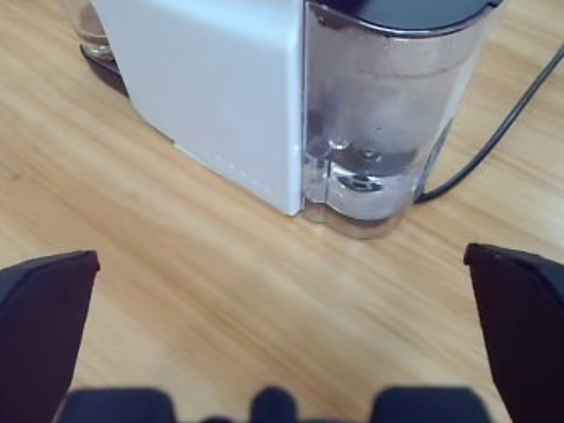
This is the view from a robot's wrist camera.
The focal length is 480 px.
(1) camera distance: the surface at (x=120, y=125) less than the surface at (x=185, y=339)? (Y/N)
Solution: N.
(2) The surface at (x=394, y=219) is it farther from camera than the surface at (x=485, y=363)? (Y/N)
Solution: Y.
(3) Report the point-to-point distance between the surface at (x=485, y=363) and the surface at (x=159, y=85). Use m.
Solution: 0.292 metres.
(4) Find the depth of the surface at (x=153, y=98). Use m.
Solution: 0.381 metres.
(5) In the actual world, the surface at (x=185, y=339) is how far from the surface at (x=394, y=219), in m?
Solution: 0.166 metres.
